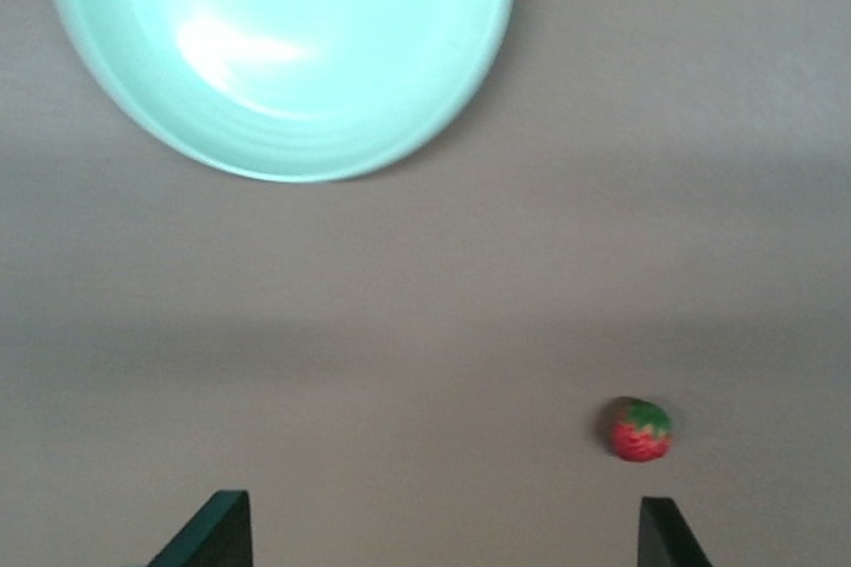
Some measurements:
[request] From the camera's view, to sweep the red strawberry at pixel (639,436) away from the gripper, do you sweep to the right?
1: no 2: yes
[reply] 2: yes
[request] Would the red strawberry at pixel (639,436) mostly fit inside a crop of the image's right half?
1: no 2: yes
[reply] 2: yes
